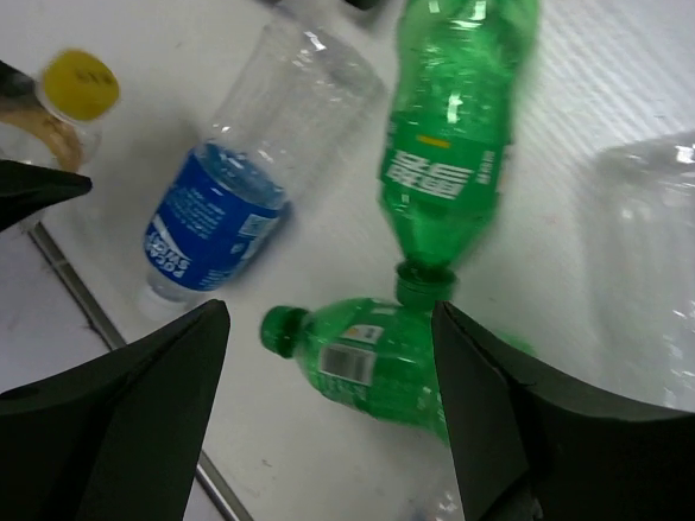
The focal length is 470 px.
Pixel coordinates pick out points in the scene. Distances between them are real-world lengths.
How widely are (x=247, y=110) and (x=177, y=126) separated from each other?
59 mm

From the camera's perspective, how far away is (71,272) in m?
0.39

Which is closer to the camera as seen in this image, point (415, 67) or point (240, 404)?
point (415, 67)

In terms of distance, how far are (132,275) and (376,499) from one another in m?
0.24

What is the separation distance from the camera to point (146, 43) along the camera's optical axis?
0.33 m

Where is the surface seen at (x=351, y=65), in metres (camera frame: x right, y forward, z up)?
(0.002, 0.273, 0.115)

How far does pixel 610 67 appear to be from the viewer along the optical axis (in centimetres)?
22.3

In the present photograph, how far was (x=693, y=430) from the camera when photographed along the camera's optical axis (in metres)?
0.04

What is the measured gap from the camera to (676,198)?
219mm

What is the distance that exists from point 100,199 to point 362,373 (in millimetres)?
265

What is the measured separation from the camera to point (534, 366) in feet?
0.30

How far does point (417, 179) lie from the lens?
0.687 ft

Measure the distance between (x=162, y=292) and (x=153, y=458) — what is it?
8.34 inches

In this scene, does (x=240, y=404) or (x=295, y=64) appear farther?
(x=240, y=404)

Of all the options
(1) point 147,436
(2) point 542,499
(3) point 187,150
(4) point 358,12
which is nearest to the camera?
(2) point 542,499

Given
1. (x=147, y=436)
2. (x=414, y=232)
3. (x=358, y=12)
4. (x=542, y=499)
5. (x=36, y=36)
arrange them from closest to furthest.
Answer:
(x=542, y=499), (x=147, y=436), (x=414, y=232), (x=358, y=12), (x=36, y=36)

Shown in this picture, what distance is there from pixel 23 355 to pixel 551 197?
463mm

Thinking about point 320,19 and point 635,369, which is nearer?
point 635,369

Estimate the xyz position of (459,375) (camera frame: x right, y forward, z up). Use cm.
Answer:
(2.8, 11.6, -2.9)

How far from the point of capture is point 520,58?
0.20 metres

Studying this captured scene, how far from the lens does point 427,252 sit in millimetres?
234

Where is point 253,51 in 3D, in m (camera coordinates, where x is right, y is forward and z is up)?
(-0.060, 0.297, 0.134)

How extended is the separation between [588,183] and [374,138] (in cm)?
11.8
